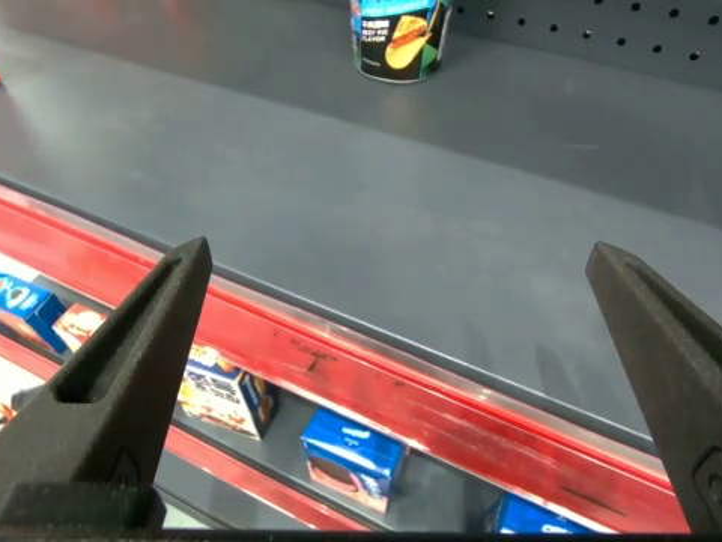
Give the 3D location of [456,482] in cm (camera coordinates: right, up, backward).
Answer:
(10.2, -22.4, -52.4)

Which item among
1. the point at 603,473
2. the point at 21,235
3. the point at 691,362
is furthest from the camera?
the point at 21,235

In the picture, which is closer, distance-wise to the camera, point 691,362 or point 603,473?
point 691,362

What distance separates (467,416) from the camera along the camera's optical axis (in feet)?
0.689

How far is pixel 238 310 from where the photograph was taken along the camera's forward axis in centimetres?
24.2

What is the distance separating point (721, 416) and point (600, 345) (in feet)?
0.501

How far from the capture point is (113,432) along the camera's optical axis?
7.4cm

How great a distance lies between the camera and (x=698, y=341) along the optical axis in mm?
90

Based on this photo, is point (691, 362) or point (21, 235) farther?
point (21, 235)

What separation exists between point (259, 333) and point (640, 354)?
6.99 inches

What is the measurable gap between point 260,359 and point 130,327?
0.530 feet

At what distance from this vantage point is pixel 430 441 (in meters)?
0.226

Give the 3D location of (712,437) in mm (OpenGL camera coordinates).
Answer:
(56, -27, -78)

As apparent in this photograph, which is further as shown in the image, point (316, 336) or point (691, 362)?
point (316, 336)

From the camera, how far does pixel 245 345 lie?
251 millimetres

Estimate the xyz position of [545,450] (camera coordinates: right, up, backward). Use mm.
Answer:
(75, -73, -200)

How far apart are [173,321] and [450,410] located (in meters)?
0.145

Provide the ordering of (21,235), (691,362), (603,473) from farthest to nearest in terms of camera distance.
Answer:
(21,235)
(603,473)
(691,362)

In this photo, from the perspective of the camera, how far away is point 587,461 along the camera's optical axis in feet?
0.636

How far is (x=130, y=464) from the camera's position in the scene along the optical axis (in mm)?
79

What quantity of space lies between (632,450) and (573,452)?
0.84 inches

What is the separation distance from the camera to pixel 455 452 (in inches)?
8.76

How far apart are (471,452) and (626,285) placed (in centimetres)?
13.7
